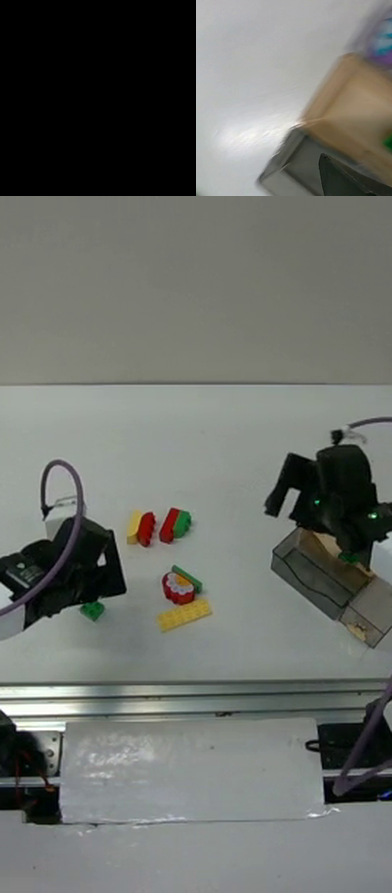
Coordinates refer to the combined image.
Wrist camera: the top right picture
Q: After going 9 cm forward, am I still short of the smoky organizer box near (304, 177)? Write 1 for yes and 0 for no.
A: 0
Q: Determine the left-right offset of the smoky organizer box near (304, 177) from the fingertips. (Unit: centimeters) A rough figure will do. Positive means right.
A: 6
